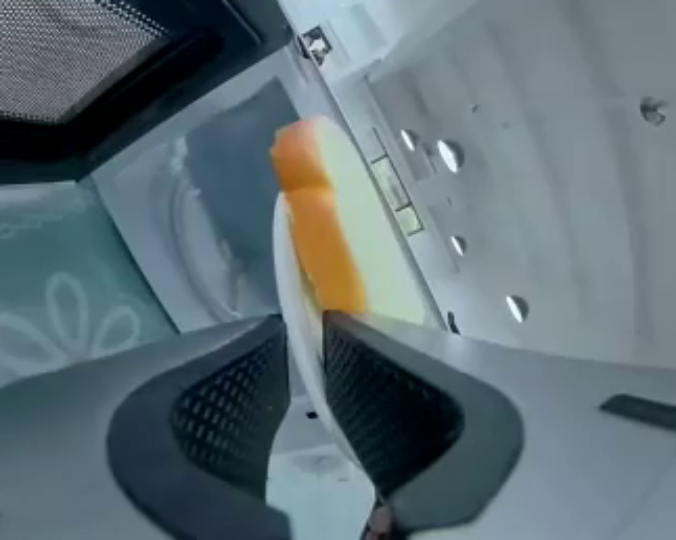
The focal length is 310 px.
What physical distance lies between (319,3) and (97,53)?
17.306 ft

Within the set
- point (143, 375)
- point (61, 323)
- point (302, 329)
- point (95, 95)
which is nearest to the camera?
point (143, 375)

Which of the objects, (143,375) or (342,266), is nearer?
(143,375)

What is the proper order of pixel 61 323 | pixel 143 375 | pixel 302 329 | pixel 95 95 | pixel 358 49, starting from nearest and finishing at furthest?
pixel 143 375 → pixel 302 329 → pixel 95 95 → pixel 61 323 → pixel 358 49

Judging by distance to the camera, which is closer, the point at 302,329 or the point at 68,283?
the point at 302,329

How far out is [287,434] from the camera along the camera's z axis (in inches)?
13.40

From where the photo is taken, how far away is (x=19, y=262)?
17.2 centimetres

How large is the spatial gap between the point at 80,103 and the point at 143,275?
188mm

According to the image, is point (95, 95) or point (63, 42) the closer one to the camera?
point (63, 42)

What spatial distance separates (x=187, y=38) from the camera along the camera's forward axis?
131 millimetres

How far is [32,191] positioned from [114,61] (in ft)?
0.493

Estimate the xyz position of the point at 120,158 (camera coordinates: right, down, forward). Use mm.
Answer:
(-191, -87, 226)

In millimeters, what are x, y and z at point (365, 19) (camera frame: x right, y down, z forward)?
(541, -3865, 3953)

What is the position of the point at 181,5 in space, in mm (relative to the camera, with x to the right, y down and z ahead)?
(-73, -119, 100)

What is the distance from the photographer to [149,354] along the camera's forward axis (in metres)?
0.079

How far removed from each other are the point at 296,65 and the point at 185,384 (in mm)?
218

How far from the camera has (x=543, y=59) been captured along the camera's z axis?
245.2 centimetres

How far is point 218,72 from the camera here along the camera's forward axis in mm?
179

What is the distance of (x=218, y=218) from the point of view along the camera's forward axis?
379 mm

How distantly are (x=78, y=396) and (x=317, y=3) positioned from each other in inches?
212.78

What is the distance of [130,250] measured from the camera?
0.887 feet

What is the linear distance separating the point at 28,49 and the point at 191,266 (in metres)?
0.238

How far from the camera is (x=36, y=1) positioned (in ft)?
0.188
